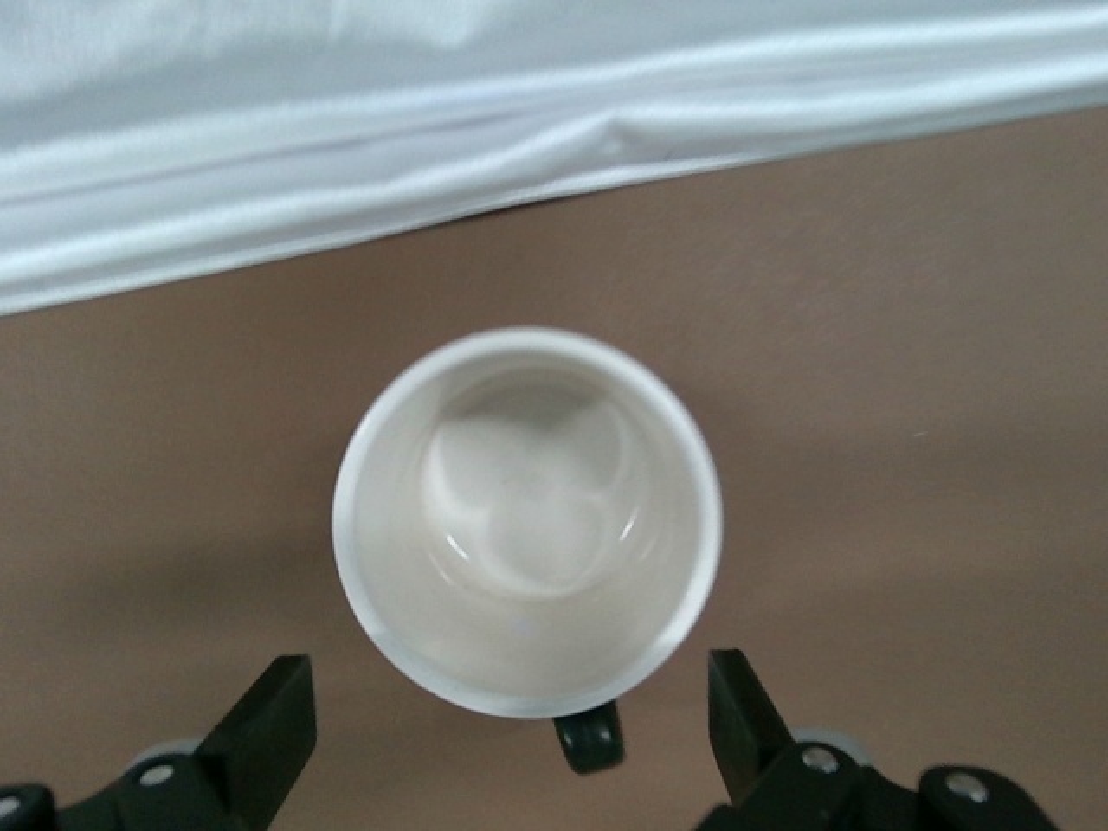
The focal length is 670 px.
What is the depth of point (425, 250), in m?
0.25
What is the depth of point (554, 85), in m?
0.24
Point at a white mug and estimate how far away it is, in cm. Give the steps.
Pixel: (528, 528)
Edges: (333, 523), (721, 523)
Size in the image = 721 - 333 = 388 px
Real size ≈ 13.1 cm
Depth = focal length * real size / size in the image = 670 * 13.1 / 388 = 22.6 cm
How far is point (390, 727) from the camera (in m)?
0.25
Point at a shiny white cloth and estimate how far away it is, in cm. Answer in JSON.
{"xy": [182, 139], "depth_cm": 23.0}
